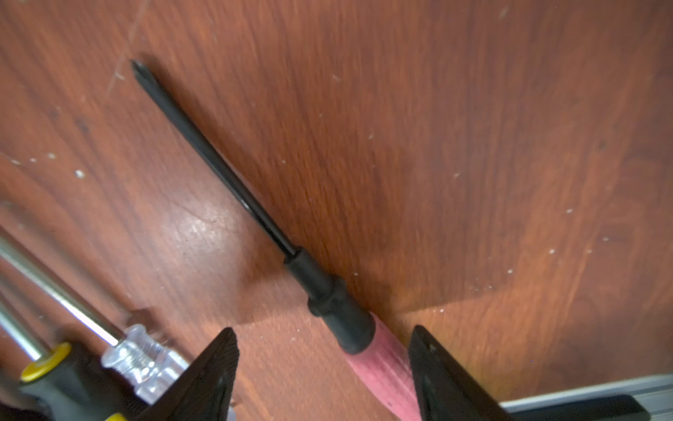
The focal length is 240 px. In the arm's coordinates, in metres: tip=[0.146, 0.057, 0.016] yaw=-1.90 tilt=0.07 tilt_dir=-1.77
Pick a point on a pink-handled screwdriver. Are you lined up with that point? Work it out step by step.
Pink-handled screwdriver: at (378, 359)
Where the gripper would land: (329, 326)
Gap right in the picture: about 0.018 m
Gap up in the picture: about -0.004 m
Picture right, in the arm's axes = (cos(yaw), sin(yaw)) = (cos(-1.90), sin(-1.90)) = (-0.323, -0.946)
Picture up, in the arm's axes = (-sin(yaw), cos(yaw)) = (0.946, -0.323)
Move = gap right * picture right + gap up * picture up = 0.018 * (-0.323, -0.946) + (-0.004) * (0.946, -0.323) = (-0.010, -0.016) m
Goal = tip + move = (0.146, 0.057) + (-0.010, -0.016) = (0.136, 0.041) m
Length of the move = sqrt((-0.010)^2 + (-0.016)^2) = 0.019 m
Lined up (within 0.02 m)? 0.019 < 0.02, so yes
